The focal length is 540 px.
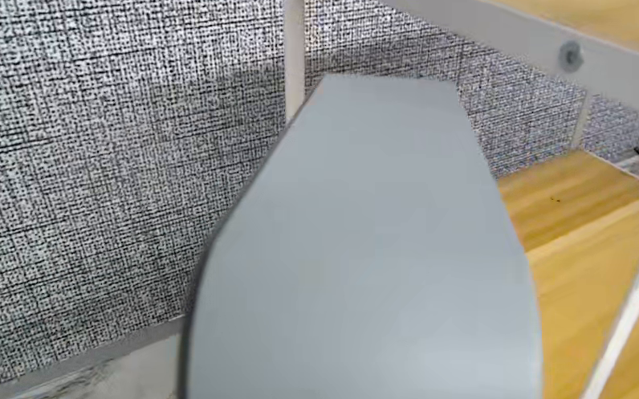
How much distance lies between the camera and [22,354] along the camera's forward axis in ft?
1.579

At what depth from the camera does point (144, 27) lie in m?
0.441

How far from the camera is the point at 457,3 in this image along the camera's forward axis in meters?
0.177

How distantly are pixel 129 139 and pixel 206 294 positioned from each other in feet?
1.456

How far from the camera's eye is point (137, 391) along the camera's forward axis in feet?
1.458

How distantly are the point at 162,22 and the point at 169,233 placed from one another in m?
0.177

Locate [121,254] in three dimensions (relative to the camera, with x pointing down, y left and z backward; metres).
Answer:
(0.050, 0.181, -0.502)

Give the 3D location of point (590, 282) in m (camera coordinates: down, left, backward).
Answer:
(0.047, -0.163, -0.313)

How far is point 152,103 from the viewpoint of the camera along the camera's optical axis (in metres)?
0.466

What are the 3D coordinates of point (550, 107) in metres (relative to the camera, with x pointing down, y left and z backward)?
(-0.114, -0.317, -0.738)

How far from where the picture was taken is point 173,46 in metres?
0.456

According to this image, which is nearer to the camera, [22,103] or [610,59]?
[610,59]

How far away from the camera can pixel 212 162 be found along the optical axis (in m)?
0.512

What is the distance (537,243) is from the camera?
0.341 m

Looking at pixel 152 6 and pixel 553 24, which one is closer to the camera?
pixel 553 24

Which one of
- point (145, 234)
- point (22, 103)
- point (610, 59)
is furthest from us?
point (145, 234)

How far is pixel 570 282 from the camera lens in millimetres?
312

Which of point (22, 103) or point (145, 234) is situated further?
point (145, 234)

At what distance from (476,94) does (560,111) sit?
0.176 m

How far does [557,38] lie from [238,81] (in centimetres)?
37.4

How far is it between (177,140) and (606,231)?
0.351m

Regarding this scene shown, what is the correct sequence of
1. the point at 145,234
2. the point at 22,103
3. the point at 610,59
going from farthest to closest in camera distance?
the point at 145,234 > the point at 22,103 > the point at 610,59

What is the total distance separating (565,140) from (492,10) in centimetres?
69.2
